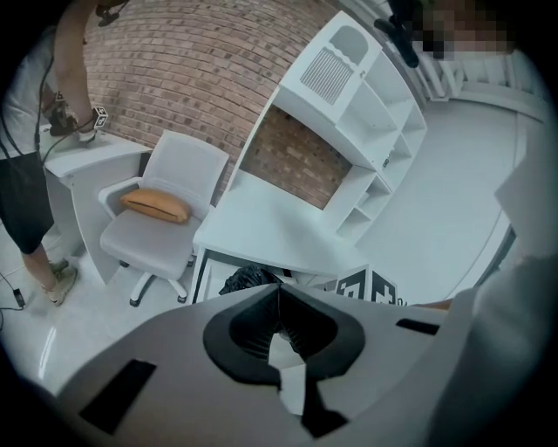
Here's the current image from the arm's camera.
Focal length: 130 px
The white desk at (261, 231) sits 43.4 centimetres from the camera.
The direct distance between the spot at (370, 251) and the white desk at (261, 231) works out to 109.9 centimetres.
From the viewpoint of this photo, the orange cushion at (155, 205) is 52.1 centimetres away.
